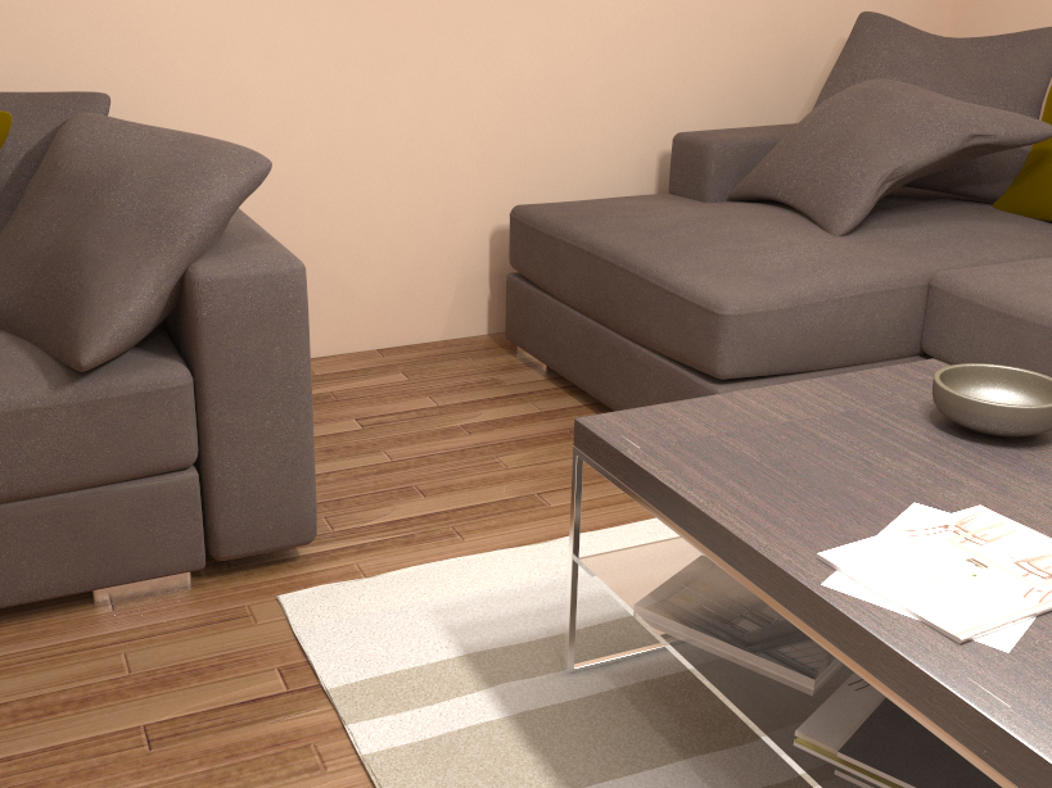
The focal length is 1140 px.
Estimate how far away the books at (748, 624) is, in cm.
199.8
